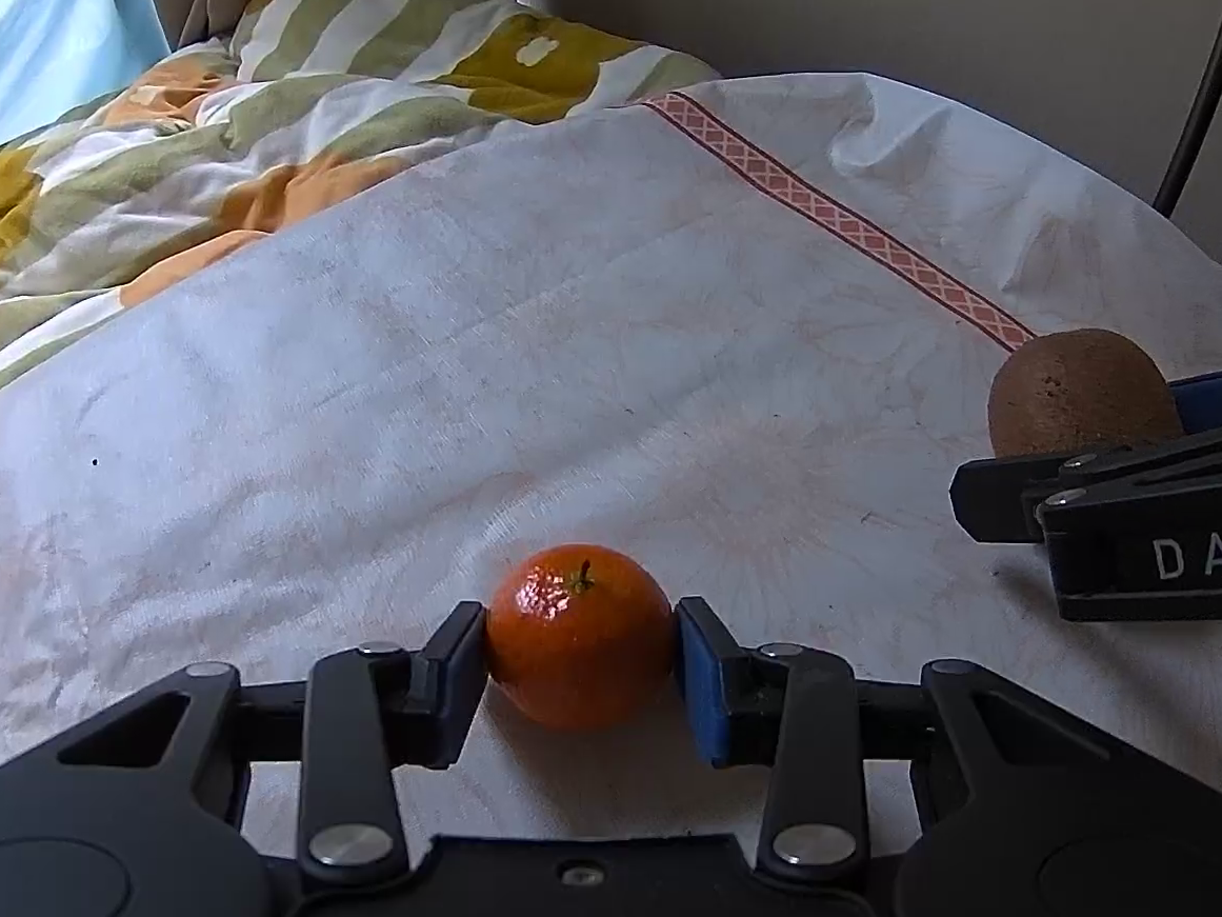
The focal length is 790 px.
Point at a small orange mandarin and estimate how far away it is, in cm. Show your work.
Position in the image: (580, 636)
Endpoints: (581, 544), (581, 730)
Apparent size = 730 - 544 = 186 px
Actual size ~ 3.5 cm
Depth = focal length * actual size / apparent size = 790 * 3.5 / 186 = 14.9 cm
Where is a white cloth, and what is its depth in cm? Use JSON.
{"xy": [491, 386], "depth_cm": 22.7}
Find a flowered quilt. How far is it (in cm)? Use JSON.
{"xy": [175, 186], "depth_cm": 65.8}
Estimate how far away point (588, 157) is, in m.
0.312
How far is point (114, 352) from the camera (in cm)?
25.8
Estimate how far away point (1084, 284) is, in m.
0.214
